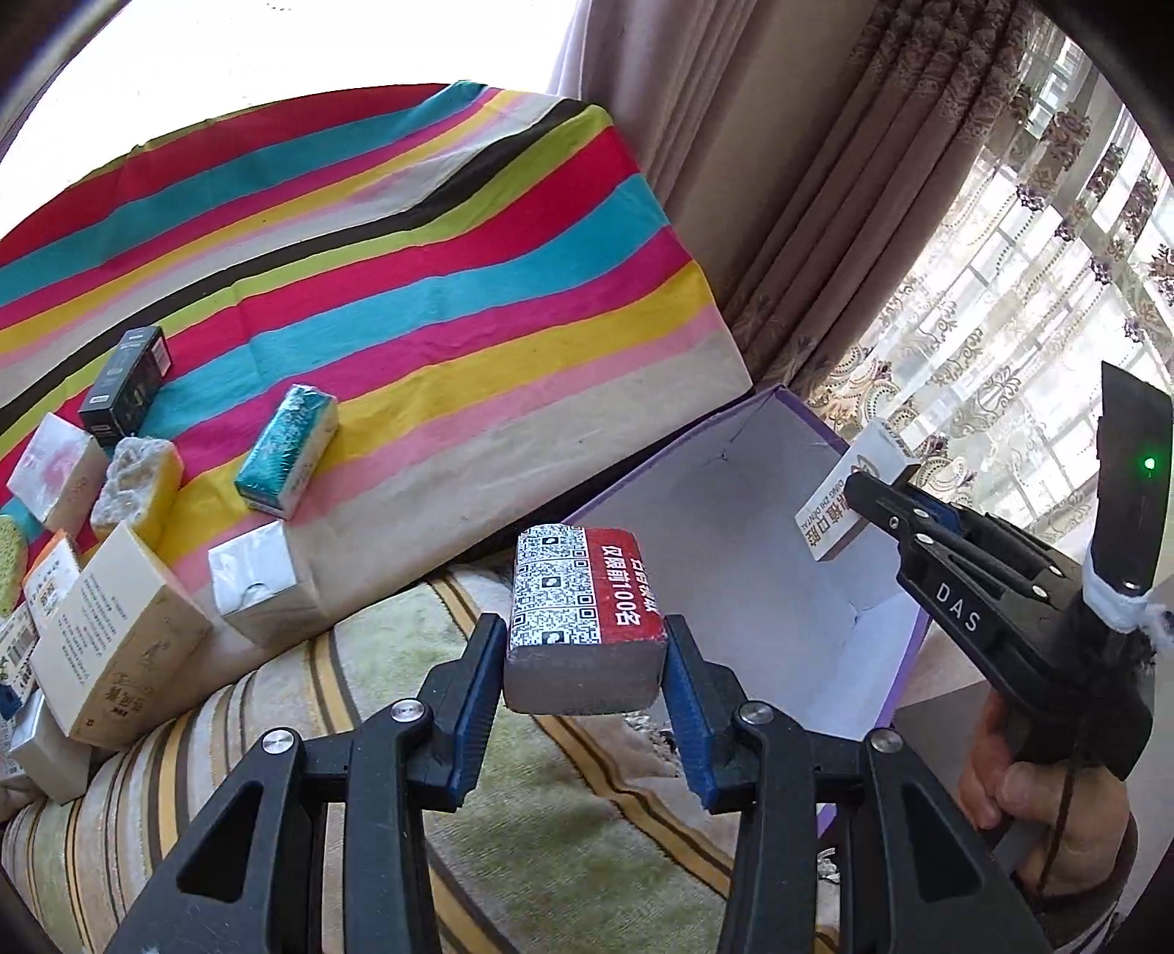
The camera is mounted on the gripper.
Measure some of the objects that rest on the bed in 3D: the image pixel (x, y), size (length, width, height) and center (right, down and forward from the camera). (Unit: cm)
1. teal box: [274, 475]; [7.0, 3.7, 2.9]; [-15.7, -1.3, 20.5] cm

